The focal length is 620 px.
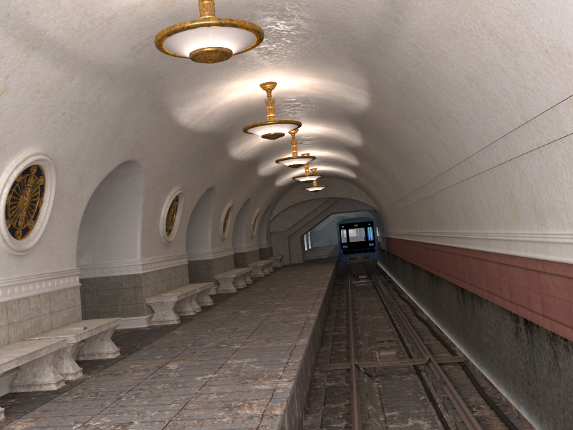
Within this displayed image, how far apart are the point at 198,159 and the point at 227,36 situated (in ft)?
25.9

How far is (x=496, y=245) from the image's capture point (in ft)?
25.2

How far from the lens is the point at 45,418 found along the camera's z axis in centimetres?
544

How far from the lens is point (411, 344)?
12.9m

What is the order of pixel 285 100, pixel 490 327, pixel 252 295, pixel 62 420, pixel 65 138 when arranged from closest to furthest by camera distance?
pixel 62 420
pixel 65 138
pixel 490 327
pixel 285 100
pixel 252 295

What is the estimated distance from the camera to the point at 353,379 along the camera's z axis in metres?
9.35

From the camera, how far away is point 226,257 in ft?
63.4

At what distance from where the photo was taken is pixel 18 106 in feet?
20.3

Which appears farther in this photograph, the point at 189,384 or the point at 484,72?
the point at 189,384

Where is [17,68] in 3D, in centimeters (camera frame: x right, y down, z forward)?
(-256, -139, 578)

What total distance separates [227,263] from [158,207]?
7.59m

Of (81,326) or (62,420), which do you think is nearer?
(62,420)

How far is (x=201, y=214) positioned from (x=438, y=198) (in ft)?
25.0

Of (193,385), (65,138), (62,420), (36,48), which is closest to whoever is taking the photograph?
(62,420)

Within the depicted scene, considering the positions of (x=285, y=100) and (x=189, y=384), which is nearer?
(x=189, y=384)

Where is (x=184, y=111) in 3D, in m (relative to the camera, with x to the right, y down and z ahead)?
(-1.69, -1.70, 10.16)

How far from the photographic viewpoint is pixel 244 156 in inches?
639

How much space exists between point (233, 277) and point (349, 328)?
389 cm

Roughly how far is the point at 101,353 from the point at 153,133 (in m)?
3.59

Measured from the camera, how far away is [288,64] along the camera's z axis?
934 cm

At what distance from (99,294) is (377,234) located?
27238 mm

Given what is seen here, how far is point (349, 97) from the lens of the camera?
35.3ft

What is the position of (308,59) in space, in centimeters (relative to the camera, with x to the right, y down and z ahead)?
(32, -225, 900)
